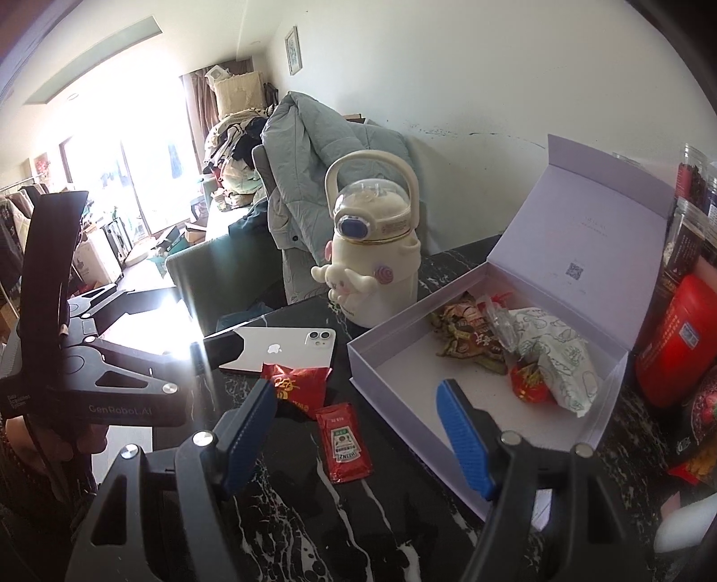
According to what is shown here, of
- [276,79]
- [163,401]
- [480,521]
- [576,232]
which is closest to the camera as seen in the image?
[163,401]

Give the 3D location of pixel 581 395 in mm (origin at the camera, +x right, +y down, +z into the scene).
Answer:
(189, 72, 165)

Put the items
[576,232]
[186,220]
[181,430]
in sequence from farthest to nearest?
[186,220], [576,232], [181,430]

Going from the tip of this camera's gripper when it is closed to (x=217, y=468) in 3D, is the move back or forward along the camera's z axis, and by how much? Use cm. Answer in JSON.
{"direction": "back", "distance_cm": 6.6}

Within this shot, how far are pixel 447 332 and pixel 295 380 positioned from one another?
0.523 feet

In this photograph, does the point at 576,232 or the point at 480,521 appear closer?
the point at 480,521

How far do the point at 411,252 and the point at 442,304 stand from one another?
3.23 inches

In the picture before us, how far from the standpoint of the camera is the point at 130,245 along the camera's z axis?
107.02 inches

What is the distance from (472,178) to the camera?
2.140 feet

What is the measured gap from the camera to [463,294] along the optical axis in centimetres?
32.2

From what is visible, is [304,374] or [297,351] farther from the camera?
[297,351]

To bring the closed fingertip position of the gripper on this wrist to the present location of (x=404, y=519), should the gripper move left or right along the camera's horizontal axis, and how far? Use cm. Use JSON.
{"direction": "right", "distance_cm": 3.8}

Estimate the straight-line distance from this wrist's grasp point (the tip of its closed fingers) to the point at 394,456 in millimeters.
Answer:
134

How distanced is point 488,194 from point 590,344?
53.3 cm

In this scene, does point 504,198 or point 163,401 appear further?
point 504,198

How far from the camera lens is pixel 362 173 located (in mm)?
744

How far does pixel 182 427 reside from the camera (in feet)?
0.812

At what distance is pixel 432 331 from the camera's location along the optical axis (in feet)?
1.058

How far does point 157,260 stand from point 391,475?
2619 millimetres

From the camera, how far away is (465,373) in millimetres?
272

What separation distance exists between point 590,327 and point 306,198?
730mm

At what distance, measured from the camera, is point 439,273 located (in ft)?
1.374

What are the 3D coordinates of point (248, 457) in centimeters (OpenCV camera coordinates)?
(-3.6, 4.9, 7.8)

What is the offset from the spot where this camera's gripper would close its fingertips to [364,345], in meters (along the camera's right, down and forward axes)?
(0.007, -0.003, 0.132)

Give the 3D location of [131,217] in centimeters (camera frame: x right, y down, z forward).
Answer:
(-309.1, -126.9, 267.7)

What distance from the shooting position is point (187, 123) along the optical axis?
2340 millimetres

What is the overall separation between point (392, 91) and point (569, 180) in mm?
784
